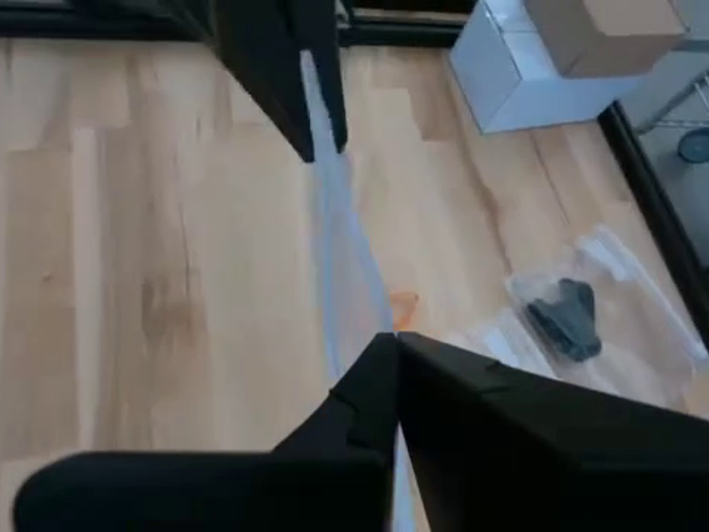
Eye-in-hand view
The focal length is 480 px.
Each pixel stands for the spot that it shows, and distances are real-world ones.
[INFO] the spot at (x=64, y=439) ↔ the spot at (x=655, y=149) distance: 193.1 cm
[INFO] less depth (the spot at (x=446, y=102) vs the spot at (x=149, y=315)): the spot at (x=149, y=315)
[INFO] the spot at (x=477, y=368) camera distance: 7.8 cm
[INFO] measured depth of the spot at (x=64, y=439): 29.9 cm
